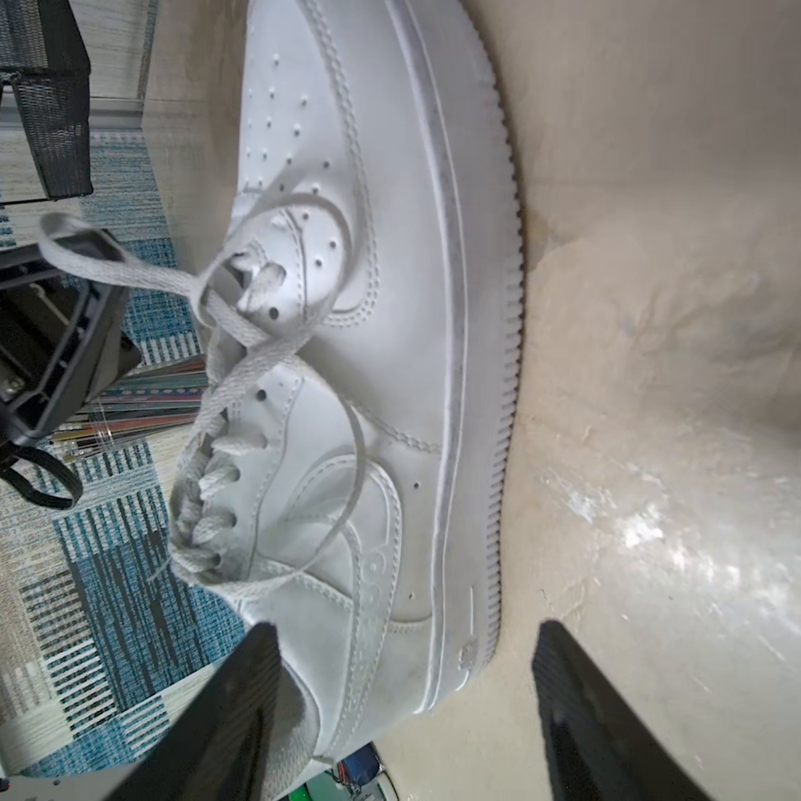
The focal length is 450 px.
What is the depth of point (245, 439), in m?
0.150
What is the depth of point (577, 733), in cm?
7.3
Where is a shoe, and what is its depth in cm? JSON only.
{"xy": [335, 502], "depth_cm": 14.6}
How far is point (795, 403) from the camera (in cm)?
9.4
